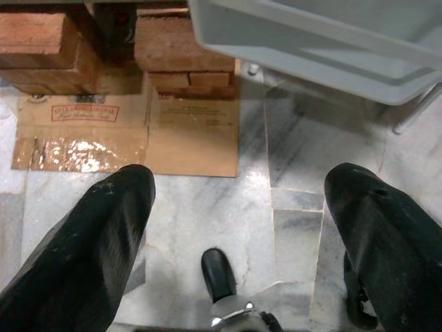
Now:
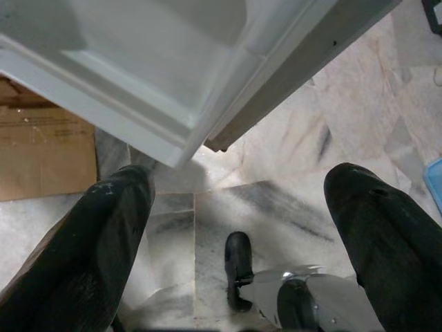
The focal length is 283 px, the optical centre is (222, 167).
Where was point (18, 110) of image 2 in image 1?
[181, 100]
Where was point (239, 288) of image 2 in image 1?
[363, 303]
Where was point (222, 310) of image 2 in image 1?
[339, 321]
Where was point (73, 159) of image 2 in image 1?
[218, 146]
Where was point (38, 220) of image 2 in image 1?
[184, 195]
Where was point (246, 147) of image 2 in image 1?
[386, 156]
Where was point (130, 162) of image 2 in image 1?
[266, 156]
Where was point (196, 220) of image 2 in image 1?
[324, 222]
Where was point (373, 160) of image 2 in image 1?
out of view
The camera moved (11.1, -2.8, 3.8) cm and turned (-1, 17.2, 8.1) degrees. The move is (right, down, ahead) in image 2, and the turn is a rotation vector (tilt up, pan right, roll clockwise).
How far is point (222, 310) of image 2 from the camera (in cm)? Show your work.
In image 1: (339, 321)
Lens distortion: small
With the camera's turn undone = (339, 321) rotated by (1, -17.2, -8.1) degrees = (266, 292)
Disparity in x = 266 - 222 = 44 px
Pixels from centre = 266 - 222 = 44 px
Depth = (focal length * move right - pixels from centre * move ahead) / disparity = (283 * 11.1 - 44 * 3.8) / 44 = (3141.3 - 167.2) / 44 = 2974.1 / 44 = 67.6 cm
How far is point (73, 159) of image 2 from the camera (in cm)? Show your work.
In image 1: (218, 146)
Lens distortion: small
With the camera's turn undone = (218, 146) rotated by (1, -17.2, -8.1) degrees = (127, 147)
Disparity in x = 127 - 73 = 54 px
Pixels from centre = 127 - 222 = -95 px
Depth = (focal length * move right - pixels from centre * move ahead) / disparity = (283 * 11.1 - (-95) * 3.8) / 54 = (3141.3 - (-361)) / 54 = 3502.3 / 54 = 64.9 cm
